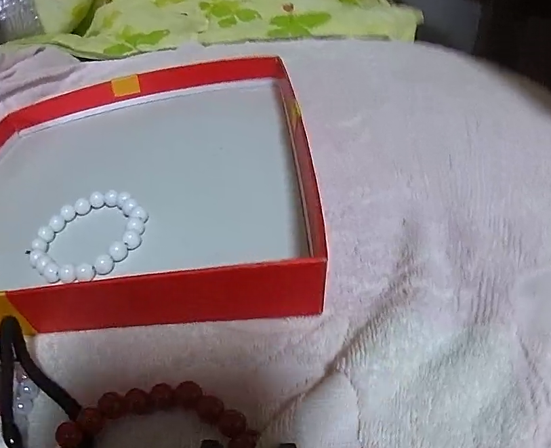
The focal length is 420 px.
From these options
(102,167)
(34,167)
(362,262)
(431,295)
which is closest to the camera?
(431,295)

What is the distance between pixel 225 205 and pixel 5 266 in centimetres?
12.6

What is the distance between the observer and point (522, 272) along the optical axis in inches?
7.30

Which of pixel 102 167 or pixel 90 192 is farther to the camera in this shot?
pixel 102 167

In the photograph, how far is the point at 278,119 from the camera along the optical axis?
30.4 cm

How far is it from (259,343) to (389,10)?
637mm

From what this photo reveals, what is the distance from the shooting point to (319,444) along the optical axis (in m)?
0.117

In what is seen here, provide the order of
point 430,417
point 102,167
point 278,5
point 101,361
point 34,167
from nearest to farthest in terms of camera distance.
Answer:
point 430,417, point 101,361, point 102,167, point 34,167, point 278,5

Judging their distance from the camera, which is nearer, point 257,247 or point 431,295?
point 431,295

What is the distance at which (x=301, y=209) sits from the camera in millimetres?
215

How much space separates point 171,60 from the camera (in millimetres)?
530

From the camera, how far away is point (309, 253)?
0.189 metres

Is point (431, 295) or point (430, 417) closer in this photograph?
point (430, 417)

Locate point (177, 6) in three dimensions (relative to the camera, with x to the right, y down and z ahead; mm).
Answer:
(-165, -421, 694)

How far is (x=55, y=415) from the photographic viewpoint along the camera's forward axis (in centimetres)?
12.9

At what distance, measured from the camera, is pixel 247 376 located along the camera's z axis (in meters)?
0.142

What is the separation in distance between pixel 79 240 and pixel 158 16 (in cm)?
63.0

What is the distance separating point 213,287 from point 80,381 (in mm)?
65

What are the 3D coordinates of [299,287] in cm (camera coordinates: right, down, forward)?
(0.9, 2.3, 15.2)

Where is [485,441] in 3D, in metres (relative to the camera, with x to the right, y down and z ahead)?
(0.075, 0.069, 0.116)

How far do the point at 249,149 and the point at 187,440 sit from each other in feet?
0.619

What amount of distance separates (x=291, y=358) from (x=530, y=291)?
0.407 ft

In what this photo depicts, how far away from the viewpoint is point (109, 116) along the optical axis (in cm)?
34.3
